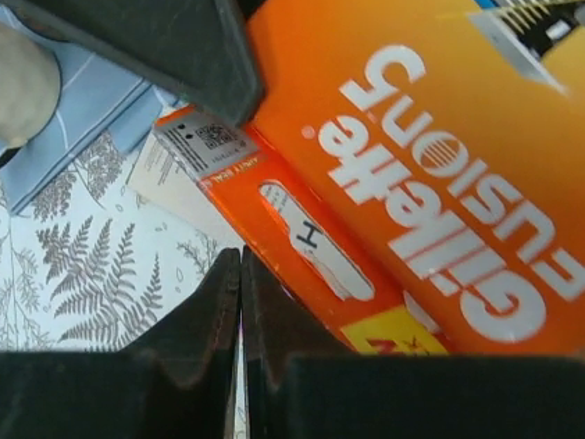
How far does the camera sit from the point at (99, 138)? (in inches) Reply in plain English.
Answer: In this image, the depth of the point at (99, 138) is roughly 15.0 inches.
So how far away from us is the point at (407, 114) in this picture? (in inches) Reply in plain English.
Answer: The picture puts the point at (407, 114) at a depth of 4.7 inches.
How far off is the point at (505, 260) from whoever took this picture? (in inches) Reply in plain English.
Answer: The camera's distance to the point at (505, 260) comes out to 4.5 inches.
